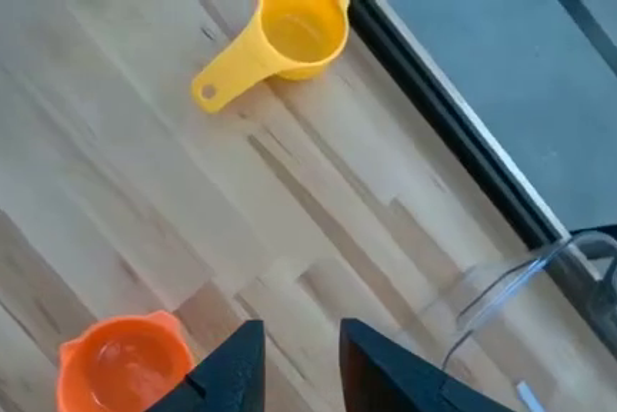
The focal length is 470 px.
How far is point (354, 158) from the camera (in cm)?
39.7
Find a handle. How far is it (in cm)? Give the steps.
Position in the image: (249, 62)
Edges: (195, 97), (268, 44)
Apparent span = sqrt((268 - 195)**2 + (97 - 44)**2) = 90 px
Actual span ~ 6.7 cm
Depth = focal length * actual span / apparent span = 470 * 6.7 / 90 = 35.0 cm
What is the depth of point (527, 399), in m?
0.409
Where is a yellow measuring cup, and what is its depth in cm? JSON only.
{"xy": [290, 40], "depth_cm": 38.7}
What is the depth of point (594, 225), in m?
1.429
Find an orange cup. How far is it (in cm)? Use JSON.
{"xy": [126, 362], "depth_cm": 34.3}
